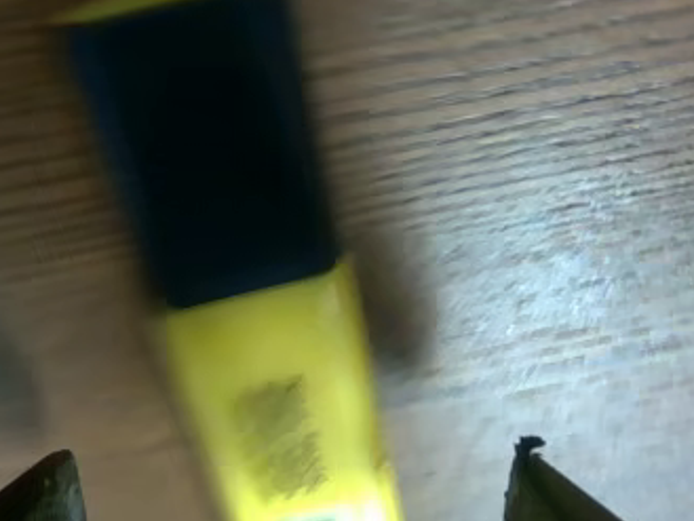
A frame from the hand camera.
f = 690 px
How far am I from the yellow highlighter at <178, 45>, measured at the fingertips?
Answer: About 6.1 cm straight-line.
